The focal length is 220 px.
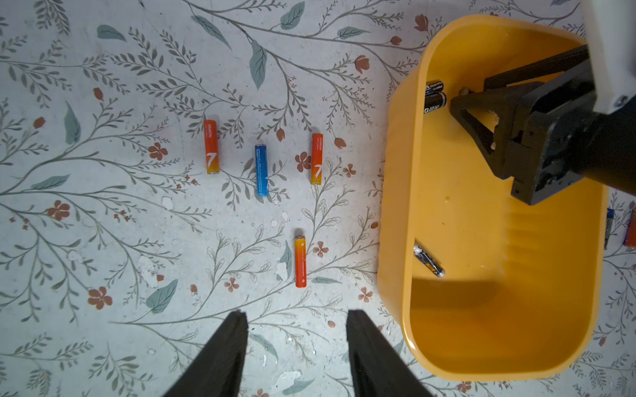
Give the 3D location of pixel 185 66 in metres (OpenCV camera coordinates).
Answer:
(-0.103, -0.107, 0.196)

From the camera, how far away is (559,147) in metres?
0.13

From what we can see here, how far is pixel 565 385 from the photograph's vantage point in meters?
0.24

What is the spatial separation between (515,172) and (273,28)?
22.1 centimetres

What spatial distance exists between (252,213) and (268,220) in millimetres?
16

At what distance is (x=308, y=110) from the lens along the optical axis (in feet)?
0.69

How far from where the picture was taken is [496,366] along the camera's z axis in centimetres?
17.4

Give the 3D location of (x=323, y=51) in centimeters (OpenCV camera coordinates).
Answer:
(1.9, -12.8, 21.0)

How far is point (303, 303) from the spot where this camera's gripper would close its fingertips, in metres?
0.13

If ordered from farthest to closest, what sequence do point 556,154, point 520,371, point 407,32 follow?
point 407,32 > point 520,371 > point 556,154

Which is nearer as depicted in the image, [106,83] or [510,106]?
[510,106]

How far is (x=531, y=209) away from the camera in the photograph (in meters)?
0.21

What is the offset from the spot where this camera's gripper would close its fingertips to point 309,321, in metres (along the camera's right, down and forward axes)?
(0.006, 0.062, 0.119)

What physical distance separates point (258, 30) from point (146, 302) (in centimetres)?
24.9

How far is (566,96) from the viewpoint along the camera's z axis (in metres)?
0.14

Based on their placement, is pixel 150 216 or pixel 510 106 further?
pixel 150 216

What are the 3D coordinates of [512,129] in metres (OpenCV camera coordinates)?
(0.138, -0.041, 0.147)

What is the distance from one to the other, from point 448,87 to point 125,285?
1.129 ft

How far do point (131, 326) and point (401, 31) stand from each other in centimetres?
35.8

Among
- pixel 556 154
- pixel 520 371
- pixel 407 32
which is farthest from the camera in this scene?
pixel 407 32

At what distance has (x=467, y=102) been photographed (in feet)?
0.64

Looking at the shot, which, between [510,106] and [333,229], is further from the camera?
[333,229]

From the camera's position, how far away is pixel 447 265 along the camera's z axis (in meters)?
0.22

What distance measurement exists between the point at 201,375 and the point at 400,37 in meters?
0.28

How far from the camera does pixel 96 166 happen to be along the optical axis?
0.621ft

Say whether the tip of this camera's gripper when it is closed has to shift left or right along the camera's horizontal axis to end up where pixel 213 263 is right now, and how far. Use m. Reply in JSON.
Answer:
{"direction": "left", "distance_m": 0.082}

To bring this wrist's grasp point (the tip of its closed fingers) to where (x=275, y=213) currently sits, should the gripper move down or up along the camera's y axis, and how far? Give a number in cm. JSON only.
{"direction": "up", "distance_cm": 3.6}
